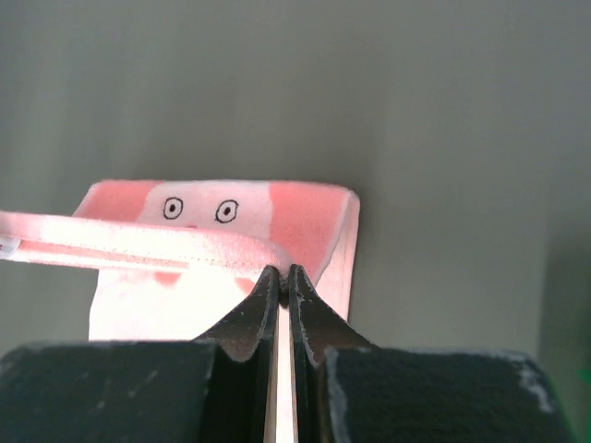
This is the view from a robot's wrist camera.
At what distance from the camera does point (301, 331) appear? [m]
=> 0.083 meters
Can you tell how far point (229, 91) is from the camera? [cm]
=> 31.3 centimeters
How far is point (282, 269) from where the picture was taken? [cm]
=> 14.7 centimeters
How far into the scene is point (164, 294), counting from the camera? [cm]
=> 28.1 centimeters
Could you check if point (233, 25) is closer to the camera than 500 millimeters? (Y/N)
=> Y
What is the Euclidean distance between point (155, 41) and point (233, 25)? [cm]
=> 8.4 centimeters
